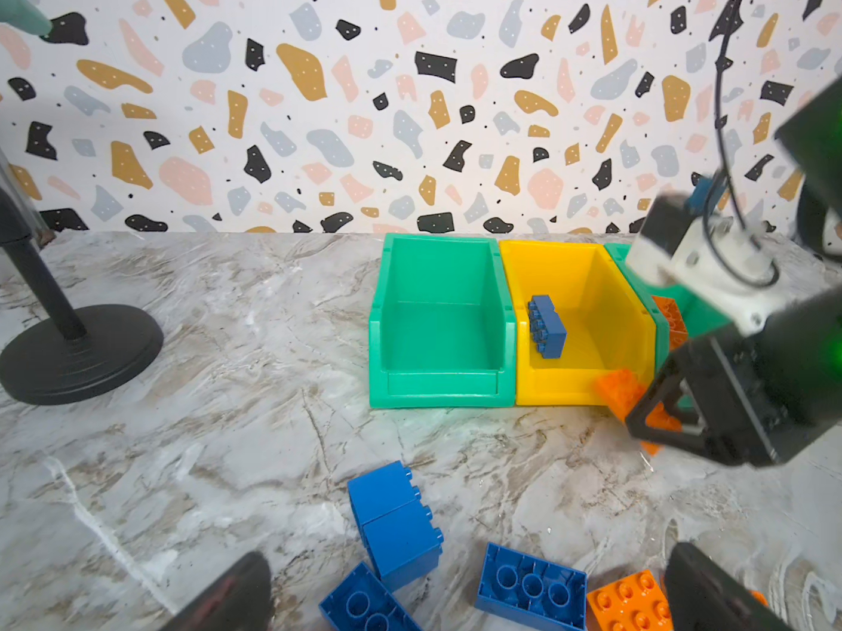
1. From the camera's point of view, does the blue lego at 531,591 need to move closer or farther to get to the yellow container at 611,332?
Farther
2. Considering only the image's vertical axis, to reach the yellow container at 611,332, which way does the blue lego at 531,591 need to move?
Up
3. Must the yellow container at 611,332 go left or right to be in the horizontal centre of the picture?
Left
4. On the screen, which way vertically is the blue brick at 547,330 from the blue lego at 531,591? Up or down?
Up
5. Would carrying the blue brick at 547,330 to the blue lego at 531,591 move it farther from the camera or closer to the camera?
Closer
